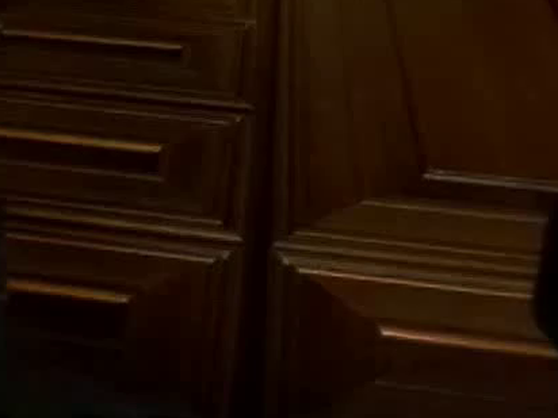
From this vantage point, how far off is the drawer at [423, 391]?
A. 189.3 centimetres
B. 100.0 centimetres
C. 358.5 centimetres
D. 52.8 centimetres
D
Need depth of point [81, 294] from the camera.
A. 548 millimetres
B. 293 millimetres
A
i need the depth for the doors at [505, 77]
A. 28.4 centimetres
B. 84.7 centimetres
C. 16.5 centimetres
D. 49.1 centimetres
B
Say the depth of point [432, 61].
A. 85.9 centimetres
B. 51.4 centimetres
A
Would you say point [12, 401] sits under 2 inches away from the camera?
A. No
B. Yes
A
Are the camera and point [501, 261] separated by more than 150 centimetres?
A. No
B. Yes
A
